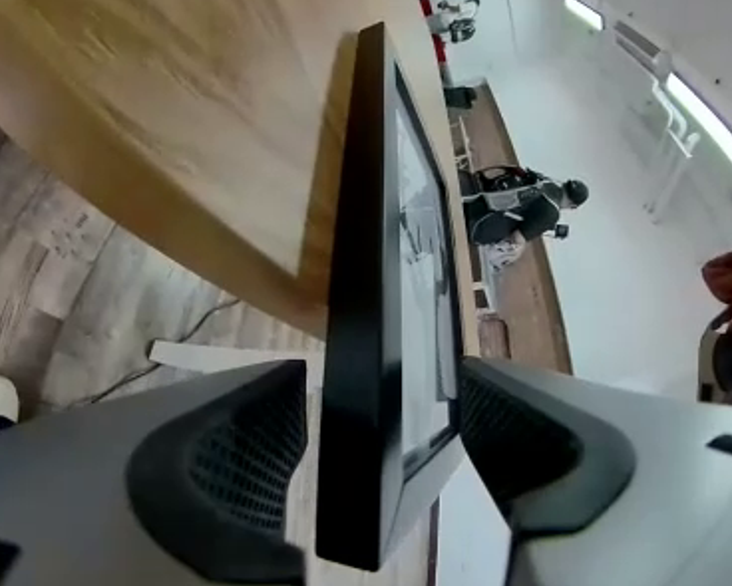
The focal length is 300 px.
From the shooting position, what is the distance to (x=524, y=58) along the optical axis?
401.2cm

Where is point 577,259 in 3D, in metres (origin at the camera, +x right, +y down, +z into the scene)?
(2.379, -0.283, 2.961)

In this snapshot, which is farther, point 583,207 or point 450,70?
point 450,70

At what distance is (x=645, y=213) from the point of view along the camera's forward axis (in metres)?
2.60

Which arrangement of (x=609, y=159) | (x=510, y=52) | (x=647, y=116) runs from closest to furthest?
(x=647, y=116) < (x=609, y=159) < (x=510, y=52)

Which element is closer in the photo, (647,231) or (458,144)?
(647,231)

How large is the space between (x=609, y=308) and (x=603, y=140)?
2.35m

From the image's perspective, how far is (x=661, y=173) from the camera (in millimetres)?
2133

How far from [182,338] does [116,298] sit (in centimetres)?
33.5

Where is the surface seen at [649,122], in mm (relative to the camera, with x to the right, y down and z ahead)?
(3388, -1822, 2327)

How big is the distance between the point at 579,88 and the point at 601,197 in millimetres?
2152

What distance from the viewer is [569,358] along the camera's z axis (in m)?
2.82

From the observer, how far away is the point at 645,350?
7.791 feet

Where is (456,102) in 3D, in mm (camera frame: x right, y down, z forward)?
(1465, -3019, 4055)

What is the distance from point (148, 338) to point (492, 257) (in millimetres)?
3224

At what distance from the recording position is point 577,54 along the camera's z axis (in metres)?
3.22

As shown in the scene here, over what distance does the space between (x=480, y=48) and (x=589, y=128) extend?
2.52m

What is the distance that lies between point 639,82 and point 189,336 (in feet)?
15.60

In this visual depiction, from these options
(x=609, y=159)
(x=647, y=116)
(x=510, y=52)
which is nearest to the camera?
(x=647, y=116)

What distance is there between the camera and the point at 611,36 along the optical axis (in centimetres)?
200.6

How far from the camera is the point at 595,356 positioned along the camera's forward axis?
2.65 m

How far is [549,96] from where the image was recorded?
142.96 inches
